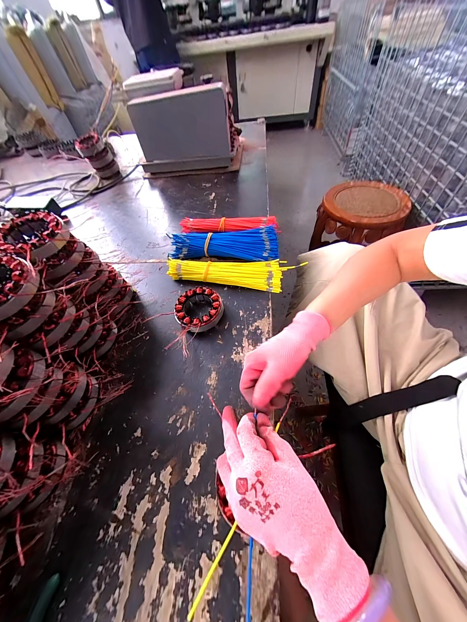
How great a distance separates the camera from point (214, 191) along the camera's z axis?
2.233ft

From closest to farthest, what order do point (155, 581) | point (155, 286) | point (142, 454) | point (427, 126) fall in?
point (155, 581)
point (142, 454)
point (155, 286)
point (427, 126)

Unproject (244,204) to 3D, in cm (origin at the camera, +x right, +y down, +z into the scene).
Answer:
(3.1, -30.3, 62.0)

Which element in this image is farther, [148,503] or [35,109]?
[35,109]

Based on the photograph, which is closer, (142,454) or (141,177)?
(142,454)

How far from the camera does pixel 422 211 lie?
2.634 ft

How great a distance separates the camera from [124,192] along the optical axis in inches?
29.30

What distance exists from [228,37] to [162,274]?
7.029ft

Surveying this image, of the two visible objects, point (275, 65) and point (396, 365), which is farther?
point (275, 65)

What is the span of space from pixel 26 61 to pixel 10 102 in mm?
361

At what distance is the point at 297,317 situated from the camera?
11.94 inches

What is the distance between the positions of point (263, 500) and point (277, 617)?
0.124 meters

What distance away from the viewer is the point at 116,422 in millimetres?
330

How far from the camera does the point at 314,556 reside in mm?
178

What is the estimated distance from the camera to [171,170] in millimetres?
756

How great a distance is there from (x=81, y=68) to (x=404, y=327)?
9.384ft

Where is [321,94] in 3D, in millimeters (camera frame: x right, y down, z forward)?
(812, -2008, 2018)

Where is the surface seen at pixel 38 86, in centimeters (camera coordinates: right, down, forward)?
(-120.8, -138.6, 134.7)

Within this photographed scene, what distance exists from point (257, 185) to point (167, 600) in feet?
2.782

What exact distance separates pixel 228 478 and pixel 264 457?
0.047 metres

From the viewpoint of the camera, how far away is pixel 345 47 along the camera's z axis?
62.64 inches

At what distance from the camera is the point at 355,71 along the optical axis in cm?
144.7

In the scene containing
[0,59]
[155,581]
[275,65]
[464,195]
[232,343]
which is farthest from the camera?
[275,65]
